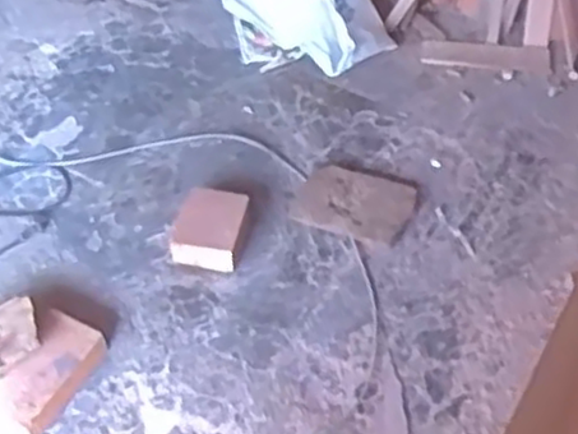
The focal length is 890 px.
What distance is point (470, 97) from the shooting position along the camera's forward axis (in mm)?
2096

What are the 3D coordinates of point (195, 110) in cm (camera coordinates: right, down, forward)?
(-22.0, -25.1, 207.8)

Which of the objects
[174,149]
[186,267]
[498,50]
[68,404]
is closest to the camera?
[68,404]

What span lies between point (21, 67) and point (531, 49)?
125.6 centimetres

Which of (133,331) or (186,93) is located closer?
(133,331)

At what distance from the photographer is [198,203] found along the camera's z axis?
1826mm

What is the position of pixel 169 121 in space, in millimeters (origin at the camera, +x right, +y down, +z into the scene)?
(-274, -217, 2014)

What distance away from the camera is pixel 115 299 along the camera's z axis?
1721 mm

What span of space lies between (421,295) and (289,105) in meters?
0.601

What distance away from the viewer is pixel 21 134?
2.012 metres

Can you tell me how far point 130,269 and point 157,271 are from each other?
5.4 cm

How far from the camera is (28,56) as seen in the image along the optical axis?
2176 mm

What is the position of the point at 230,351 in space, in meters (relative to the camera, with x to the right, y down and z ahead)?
(-0.109, 0.248, 1.643)

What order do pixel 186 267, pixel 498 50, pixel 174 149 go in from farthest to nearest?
pixel 498 50 → pixel 174 149 → pixel 186 267

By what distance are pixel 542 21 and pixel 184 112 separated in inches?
36.00

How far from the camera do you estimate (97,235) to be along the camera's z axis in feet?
5.942

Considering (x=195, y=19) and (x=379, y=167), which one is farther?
(x=195, y=19)

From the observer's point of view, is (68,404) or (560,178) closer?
(68,404)

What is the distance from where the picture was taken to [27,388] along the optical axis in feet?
4.988

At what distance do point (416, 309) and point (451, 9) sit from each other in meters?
0.923

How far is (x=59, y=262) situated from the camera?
177.0cm

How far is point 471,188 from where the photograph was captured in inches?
75.47

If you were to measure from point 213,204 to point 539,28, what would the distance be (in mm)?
976
